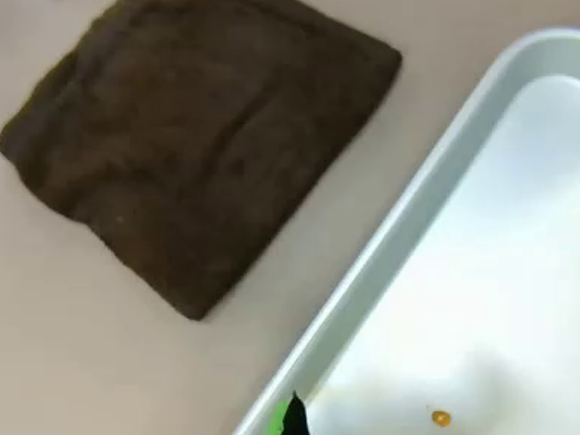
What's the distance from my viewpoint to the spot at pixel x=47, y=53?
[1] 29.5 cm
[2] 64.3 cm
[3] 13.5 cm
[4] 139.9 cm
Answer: [1] 29.5 cm
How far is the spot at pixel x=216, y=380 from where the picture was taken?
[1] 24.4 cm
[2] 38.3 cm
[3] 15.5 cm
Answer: [1] 24.4 cm
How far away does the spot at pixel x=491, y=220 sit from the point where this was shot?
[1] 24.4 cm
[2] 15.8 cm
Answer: [1] 24.4 cm
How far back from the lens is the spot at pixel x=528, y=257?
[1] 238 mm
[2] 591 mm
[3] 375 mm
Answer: [1] 238 mm
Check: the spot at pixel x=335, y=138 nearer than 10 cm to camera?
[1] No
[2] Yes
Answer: [1] No
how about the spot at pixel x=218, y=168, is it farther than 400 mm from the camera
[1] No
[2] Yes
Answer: [1] No
